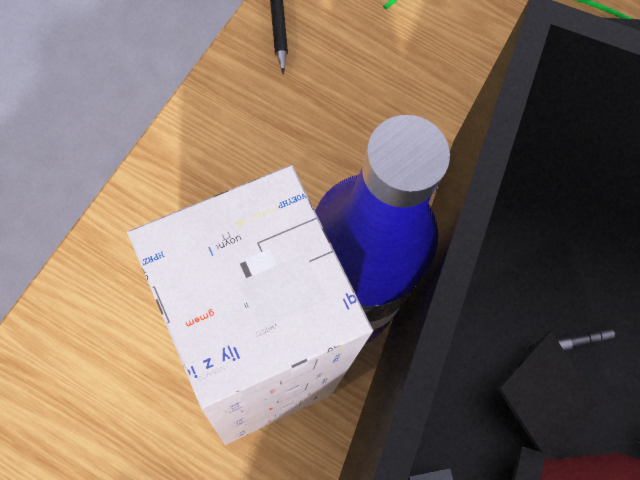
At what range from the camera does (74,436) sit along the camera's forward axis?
0.482 metres

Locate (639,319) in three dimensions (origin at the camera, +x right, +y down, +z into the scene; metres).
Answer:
(0.203, 0.051, 0.524)

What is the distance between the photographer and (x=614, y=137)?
460 mm

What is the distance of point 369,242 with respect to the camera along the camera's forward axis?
348 millimetres

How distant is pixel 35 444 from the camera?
479mm

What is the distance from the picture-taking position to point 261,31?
57.2cm

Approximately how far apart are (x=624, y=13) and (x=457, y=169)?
0.796 ft

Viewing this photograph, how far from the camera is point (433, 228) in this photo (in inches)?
14.72

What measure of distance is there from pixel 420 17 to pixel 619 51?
0.216 metres

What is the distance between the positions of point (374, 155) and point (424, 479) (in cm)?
23.7

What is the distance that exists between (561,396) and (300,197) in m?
0.251

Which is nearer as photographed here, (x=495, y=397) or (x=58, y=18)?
(x=495, y=397)

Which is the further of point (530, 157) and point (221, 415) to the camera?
point (530, 157)

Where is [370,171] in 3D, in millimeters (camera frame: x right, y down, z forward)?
(18, -25, 299)

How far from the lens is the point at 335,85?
1.846 feet

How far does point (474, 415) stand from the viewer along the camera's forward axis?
0.498 m

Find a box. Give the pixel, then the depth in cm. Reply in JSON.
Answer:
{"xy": [253, 301], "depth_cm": 30.8}

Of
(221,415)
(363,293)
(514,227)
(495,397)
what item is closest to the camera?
(221,415)
